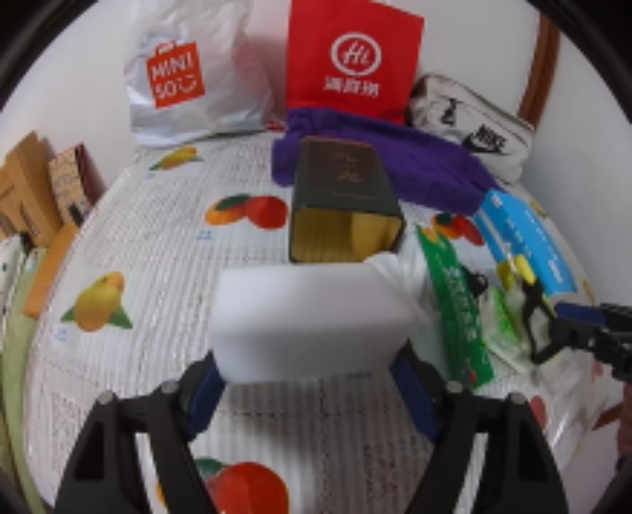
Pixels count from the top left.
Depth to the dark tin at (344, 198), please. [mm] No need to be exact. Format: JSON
{"estimate_mm": 154}
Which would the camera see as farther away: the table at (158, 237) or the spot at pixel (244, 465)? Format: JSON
{"estimate": "table at (158, 237)"}
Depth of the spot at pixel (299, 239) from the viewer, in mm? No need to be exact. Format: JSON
{"estimate_mm": 172}
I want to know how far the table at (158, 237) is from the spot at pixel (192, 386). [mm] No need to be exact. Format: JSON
{"estimate_mm": 182}
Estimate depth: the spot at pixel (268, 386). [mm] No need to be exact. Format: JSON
{"estimate_mm": 136}
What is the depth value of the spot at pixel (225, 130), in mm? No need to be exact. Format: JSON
{"estimate_mm": 314}
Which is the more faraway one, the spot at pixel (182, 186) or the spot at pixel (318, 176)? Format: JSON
{"estimate": "spot at pixel (182, 186)"}
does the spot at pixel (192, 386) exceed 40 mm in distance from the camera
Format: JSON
{"estimate": true}
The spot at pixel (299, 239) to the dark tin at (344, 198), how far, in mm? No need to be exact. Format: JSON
{"estimate_mm": 43}
